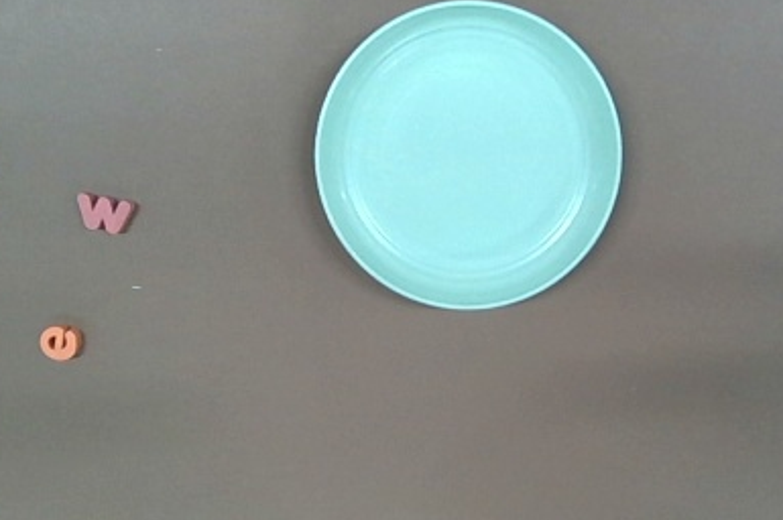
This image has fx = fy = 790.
Verify: width of the blue plate near (468, 124) > 100 mm?
Answer:
Yes
From this vantage point, how far off is the blue plate near (468, 124)? I need it in mm.
Answer:
522 mm
